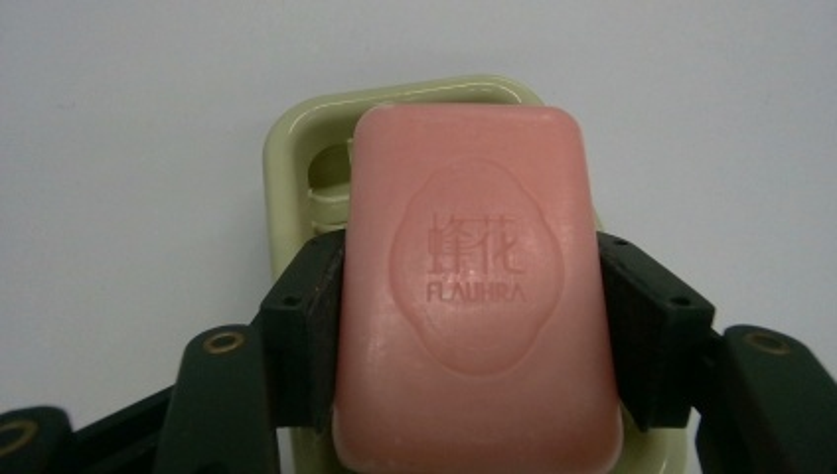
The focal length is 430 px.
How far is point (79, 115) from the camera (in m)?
0.159
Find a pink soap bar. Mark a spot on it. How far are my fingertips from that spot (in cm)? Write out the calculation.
Where the fingertips would meet: pixel (455, 265), depth ≈ 11.4 cm
Pink soap bar: pixel (478, 386), depth ≈ 7.3 cm
Ahead = object depth − fingertip depth = 7.3 − 11.4 = -4.1 cm
Right of the fingertips ≈ 0.1 cm
Down from the fingertips ≈ 1.8 cm
Straight-line distance = √(ahead² + right² + down²) = √((-4.1)² + 0.1² + 1.8²) = 4.5 cm
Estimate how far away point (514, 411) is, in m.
0.072
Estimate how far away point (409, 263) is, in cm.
7.9
